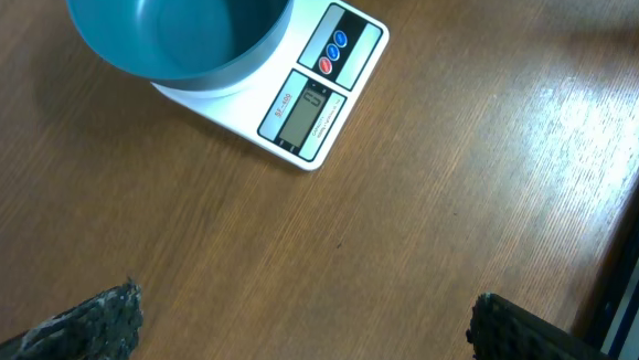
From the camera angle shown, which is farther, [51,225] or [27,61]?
[27,61]

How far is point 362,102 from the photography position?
336 millimetres

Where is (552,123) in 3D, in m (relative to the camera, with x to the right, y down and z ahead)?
(0.212, -0.052, 0.328)

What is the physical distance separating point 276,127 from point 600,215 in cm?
29.2

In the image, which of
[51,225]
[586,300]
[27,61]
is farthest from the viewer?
[27,61]

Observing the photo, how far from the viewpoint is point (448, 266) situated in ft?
1.013

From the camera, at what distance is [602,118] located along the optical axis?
32.7cm

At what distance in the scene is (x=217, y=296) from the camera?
309 mm

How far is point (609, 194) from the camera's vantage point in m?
0.316

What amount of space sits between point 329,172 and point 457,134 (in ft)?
0.400

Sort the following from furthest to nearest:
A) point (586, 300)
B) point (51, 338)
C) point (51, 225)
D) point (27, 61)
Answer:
1. point (27, 61)
2. point (51, 225)
3. point (586, 300)
4. point (51, 338)

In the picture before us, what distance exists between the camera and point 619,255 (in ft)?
1.008

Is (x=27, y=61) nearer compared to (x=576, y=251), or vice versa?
(x=576, y=251)

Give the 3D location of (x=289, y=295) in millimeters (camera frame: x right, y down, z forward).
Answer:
(-26, 99, 308)

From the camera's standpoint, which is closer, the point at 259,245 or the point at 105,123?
the point at 259,245

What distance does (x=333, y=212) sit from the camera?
1.046ft

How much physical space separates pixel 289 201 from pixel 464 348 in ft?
0.629

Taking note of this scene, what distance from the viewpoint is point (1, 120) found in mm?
343

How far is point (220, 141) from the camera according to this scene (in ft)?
1.091

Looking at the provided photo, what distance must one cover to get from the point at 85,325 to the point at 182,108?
0.296m

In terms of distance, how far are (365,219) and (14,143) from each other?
0.345 m

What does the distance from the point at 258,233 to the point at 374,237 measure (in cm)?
10.2

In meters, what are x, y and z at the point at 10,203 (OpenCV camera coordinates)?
(-0.292, 0.022, 0.329)
